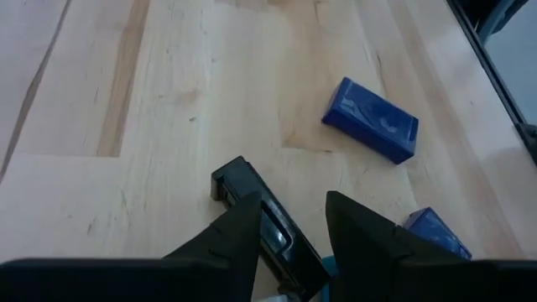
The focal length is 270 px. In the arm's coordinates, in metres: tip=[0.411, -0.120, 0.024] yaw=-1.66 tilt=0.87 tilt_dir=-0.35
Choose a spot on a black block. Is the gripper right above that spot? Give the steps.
Black block: pixel (268, 226)
Where the gripper would land: (286, 208)
Offset right in the picture: about -0.008 m
Offset up in the picture: about -0.009 m
Picture right, in the arm's axes = (cos(yaw), sin(yaw)) = (cos(-1.66), sin(-1.66)) = (-0.089, -0.996)
Picture up, in the arm's axes = (-sin(yaw), cos(yaw)) = (0.996, -0.089)
Move = offset right * picture right + offset up * picture up = -0.008 * (-0.089, -0.996) + (-0.009) * (0.996, -0.089) = (-0.008, 0.009) m
Target = tip + move = (0.411, -0.120) + (-0.008, 0.009) = (0.403, -0.111) m
Distance to move = sqrt((-0.008)^2 + 0.009^2) = 0.012 m
Lined up (within 0.02 m)? 0.012 < 0.02, so yes
